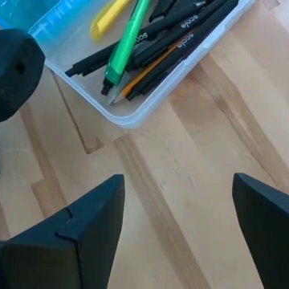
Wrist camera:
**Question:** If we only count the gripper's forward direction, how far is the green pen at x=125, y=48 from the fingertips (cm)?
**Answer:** Close to 13.4 cm.

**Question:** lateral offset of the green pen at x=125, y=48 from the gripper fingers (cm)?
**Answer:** I'd say 3.9 cm left.

